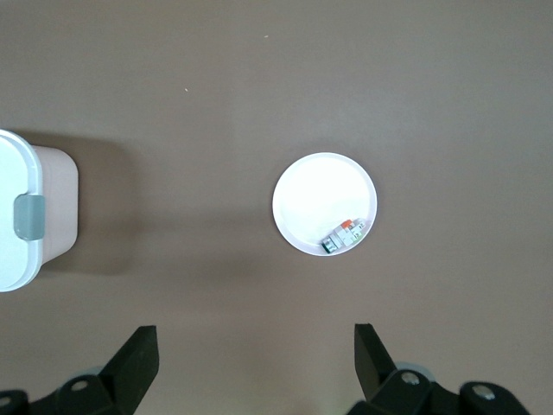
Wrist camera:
**What's the camera's distance to the surface at [331, 143], in cm? Roughly is fine. Just the number.**
60

**What's the camera's distance to the surface at [128, 248], in cm? Roughly is fine. Just the number.**
64

**What's the camera's distance to the surface at [446, 273], in cm? Roughly is fine. Just the number.**
62

**What's the camera's distance to the surface at [317, 191], in cm? Roughly is fine. Just the number.**
61

**What's the camera's distance to the surface at [187, 355], in cm? Roughly is fine. Just the number.**
66

